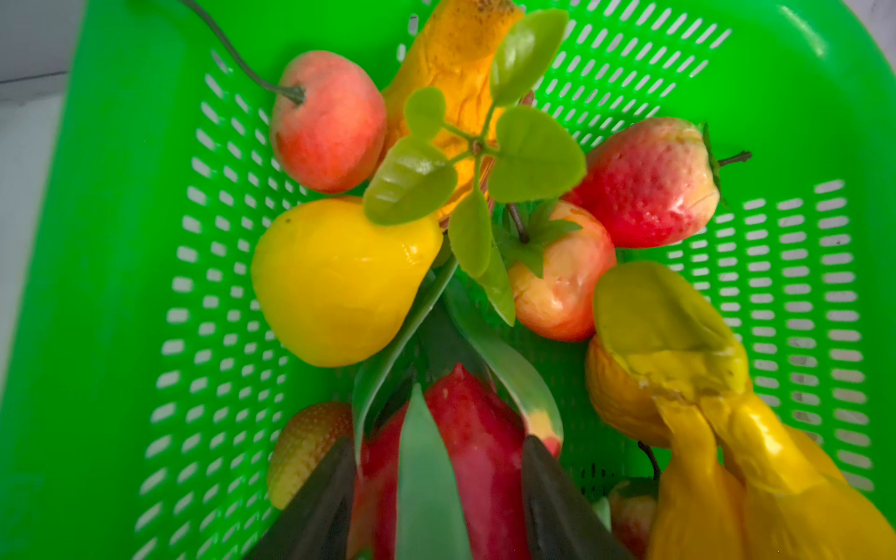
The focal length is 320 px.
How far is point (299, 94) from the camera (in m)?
0.10
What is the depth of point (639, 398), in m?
0.13
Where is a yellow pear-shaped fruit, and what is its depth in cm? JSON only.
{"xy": [337, 269], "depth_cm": 9.8}
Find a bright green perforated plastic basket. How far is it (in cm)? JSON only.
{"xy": [157, 388], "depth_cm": 7.8}
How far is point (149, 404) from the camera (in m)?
0.08
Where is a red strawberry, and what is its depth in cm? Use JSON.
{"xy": [322, 423], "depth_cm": 13.1}
